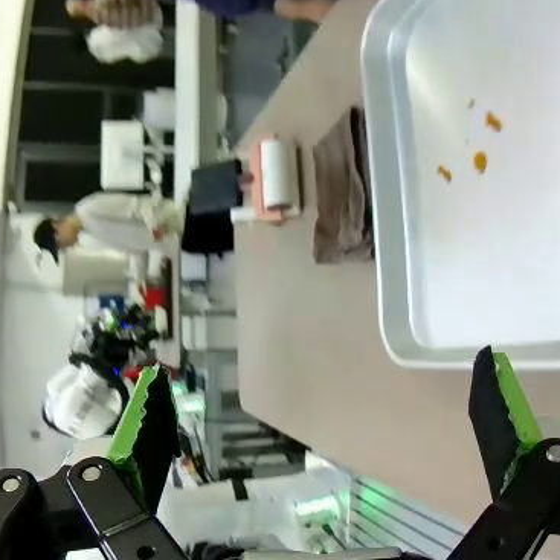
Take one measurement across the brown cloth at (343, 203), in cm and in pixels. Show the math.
Actual span: about 17.4 cm
Endpoints: (343, 116), (343, 261)
Span in the image = 261 - 116 = 145 px
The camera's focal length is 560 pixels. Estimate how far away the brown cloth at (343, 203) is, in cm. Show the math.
Depth = focal length * actual span / span in the image = 560 * 17.4 / 145 = 67.2 cm
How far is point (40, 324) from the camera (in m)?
6.011
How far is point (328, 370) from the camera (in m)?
0.699
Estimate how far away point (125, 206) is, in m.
2.831
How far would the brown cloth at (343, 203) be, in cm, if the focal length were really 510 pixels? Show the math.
Depth = focal length * actual span / span in the image = 510 * 17.4 / 145 = 61.2 cm
